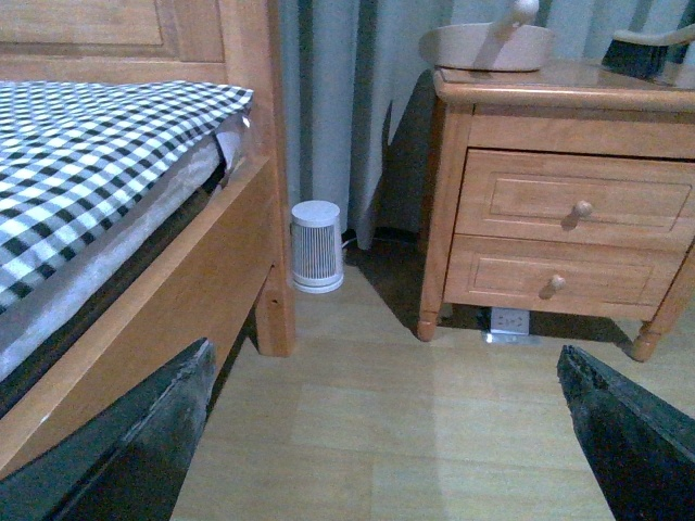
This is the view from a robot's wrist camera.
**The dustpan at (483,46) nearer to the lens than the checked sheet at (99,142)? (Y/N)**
N

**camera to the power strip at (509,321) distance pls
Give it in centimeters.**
Maybe 91.4 centimeters.

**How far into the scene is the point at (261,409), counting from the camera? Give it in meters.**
Around 0.740 meters.

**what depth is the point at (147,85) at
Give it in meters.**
The depth is 0.484 meters.

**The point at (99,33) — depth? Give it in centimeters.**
The camera is 54.9 centimeters from the point at (99,33).

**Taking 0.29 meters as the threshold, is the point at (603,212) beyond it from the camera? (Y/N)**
Y

